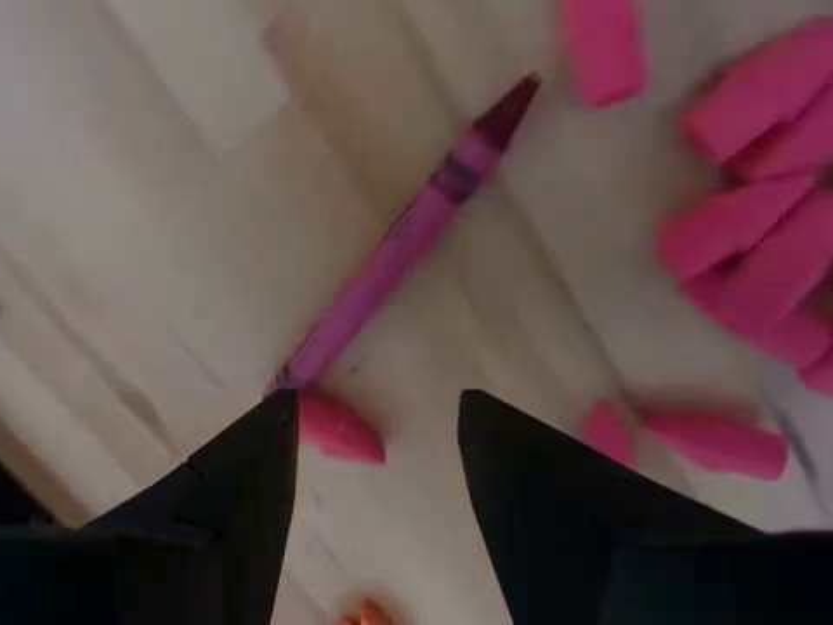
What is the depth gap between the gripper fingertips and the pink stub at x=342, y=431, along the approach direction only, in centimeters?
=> 2.1 cm
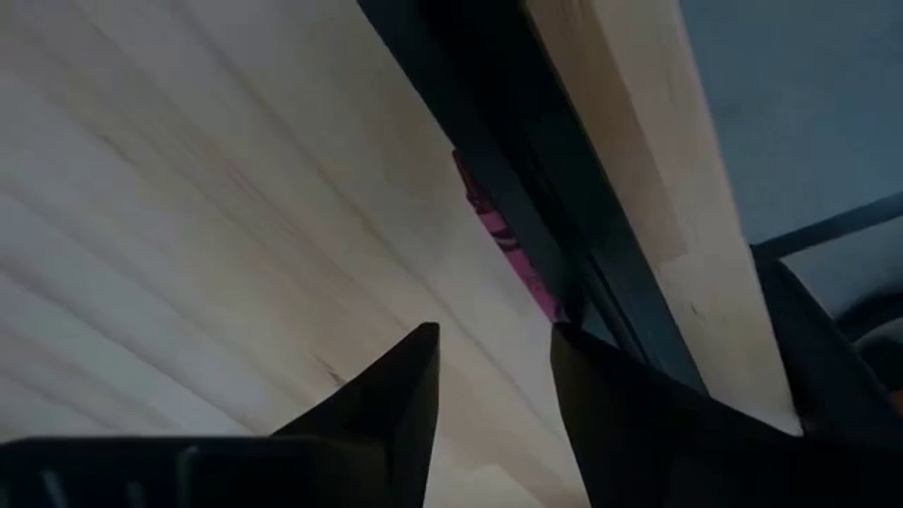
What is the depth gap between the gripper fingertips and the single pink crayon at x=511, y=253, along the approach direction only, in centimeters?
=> 1.2 cm
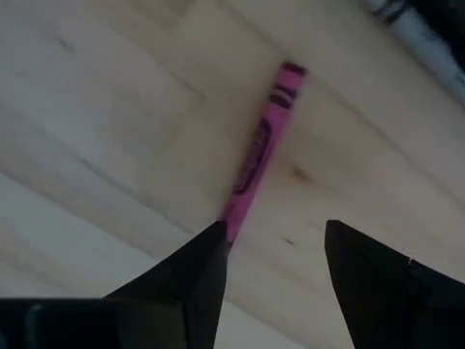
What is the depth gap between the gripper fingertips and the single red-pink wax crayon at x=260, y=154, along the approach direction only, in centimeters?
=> 2.0 cm
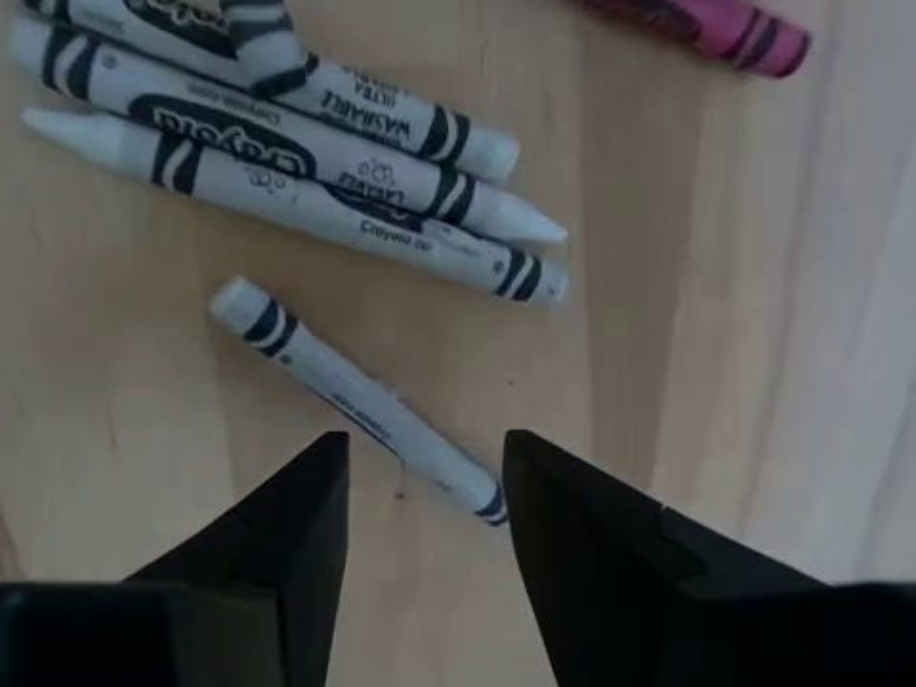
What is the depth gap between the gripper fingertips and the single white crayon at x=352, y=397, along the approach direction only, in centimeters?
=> 0.9 cm
